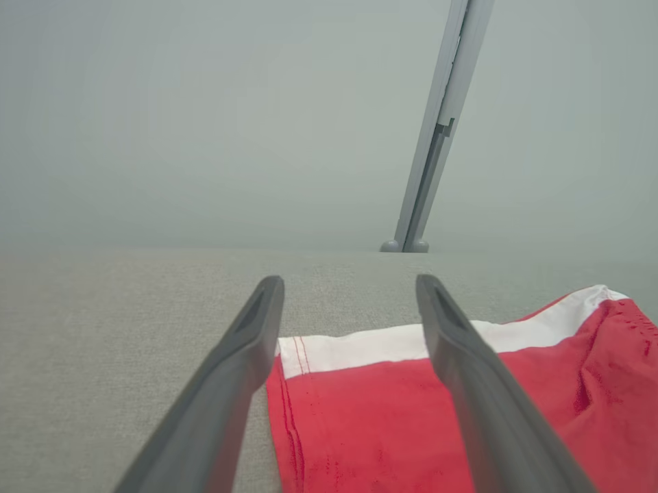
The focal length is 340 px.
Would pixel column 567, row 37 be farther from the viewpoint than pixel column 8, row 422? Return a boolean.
True
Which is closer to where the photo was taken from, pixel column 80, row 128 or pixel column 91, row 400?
Pixel column 91, row 400
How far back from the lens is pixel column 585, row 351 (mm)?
Approximately 231 millimeters
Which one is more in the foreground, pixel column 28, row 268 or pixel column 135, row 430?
Pixel column 135, row 430
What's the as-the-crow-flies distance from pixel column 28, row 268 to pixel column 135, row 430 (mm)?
Approximately 231 millimeters
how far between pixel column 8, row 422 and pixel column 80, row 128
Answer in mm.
Approximately 484 millimeters
